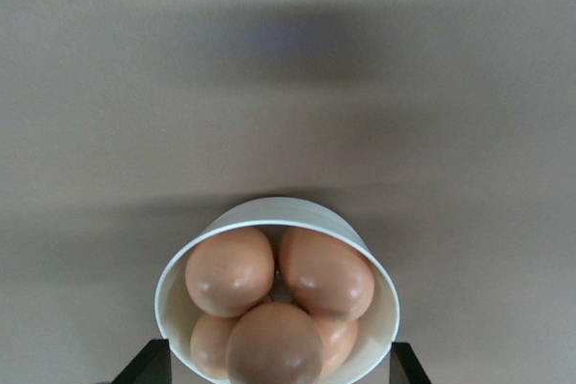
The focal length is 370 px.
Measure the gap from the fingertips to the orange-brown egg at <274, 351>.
0.012 m.
